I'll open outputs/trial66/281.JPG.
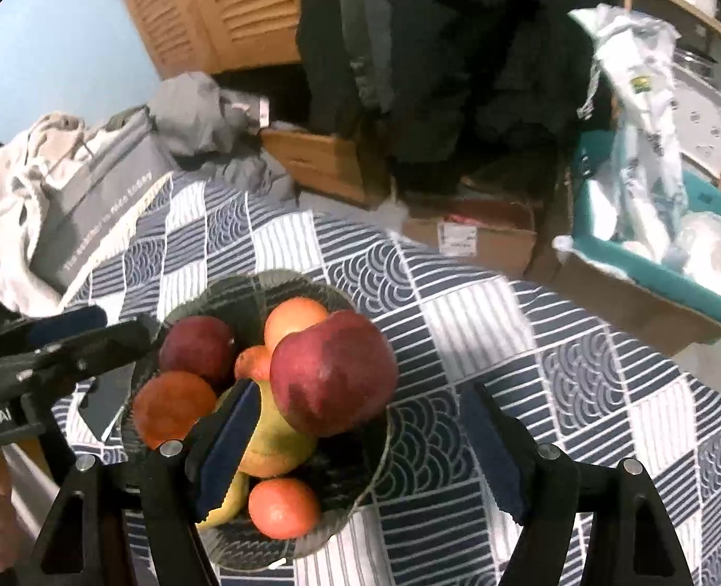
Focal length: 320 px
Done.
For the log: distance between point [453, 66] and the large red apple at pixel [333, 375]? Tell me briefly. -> It's about 40.5 cm.
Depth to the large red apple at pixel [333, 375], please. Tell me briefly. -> Approximately 15.0 cm.
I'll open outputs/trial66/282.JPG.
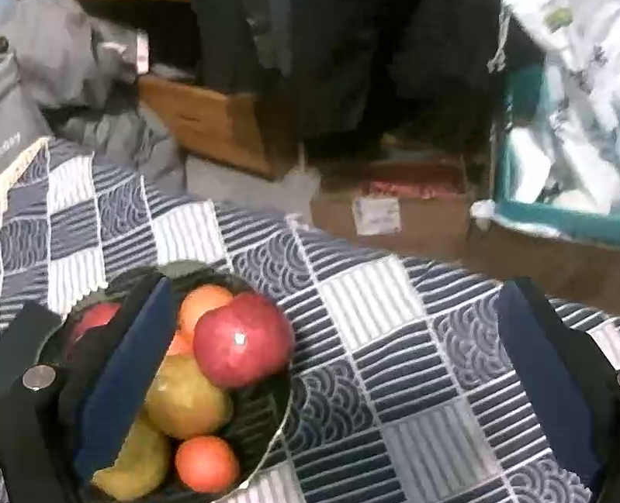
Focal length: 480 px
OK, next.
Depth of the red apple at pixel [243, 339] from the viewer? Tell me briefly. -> The red apple at pixel [243, 339] sits about 31.7 cm away.
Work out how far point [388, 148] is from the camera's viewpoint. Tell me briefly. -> It's 88.8 cm away.
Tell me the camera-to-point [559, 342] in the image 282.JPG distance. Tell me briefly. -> Estimated at 8.5 cm.
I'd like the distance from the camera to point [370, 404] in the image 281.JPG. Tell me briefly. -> It's roughly 15.7 cm from the lens.
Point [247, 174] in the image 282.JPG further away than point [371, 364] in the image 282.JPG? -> Yes
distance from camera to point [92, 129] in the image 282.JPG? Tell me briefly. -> It's about 90.1 cm away.
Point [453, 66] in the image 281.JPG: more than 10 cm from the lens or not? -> Yes
